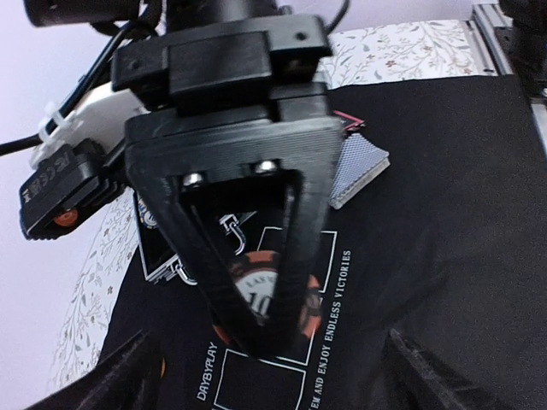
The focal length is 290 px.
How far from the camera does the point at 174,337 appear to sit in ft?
1.104

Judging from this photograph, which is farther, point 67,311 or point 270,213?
point 67,311

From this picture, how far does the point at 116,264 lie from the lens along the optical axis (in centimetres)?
47.2

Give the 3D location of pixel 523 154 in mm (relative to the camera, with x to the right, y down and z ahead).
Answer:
(290, -54, 245)

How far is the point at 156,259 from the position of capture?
1.290 feet

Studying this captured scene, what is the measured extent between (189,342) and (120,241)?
0.275 metres

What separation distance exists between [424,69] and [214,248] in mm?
442

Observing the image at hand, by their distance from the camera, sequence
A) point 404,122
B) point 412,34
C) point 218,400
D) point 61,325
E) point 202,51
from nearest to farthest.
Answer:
1. point 202,51
2. point 218,400
3. point 404,122
4. point 412,34
5. point 61,325

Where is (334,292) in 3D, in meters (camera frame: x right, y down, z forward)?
(0.064, 0.092, 0.281)

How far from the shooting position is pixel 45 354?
16.58 inches

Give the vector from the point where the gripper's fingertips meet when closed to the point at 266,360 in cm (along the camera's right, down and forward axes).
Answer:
(-0.5, 11.3, 17.8)

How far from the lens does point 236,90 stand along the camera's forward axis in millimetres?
72

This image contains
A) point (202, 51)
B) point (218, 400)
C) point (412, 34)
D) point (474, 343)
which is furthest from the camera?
point (412, 34)

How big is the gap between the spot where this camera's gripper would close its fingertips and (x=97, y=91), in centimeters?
11.7

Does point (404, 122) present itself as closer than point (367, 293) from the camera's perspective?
No

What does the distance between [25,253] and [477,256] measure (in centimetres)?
69.4

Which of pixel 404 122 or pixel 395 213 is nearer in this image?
pixel 395 213

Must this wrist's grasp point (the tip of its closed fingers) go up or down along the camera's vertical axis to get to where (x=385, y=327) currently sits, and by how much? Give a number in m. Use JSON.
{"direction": "down", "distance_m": 0.065}

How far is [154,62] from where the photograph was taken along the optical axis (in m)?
0.068

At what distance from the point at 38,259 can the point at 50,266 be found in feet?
0.102

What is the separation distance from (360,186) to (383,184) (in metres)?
0.028

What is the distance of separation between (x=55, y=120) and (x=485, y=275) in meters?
0.327

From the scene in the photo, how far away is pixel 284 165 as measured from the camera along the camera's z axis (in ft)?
0.264

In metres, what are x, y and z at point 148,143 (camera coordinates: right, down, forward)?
(-0.036, -0.017, 0.079)

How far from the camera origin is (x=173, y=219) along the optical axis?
8.3cm

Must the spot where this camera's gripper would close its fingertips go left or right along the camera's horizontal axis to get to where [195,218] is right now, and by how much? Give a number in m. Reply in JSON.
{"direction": "left", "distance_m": 0.024}

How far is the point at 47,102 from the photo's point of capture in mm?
440
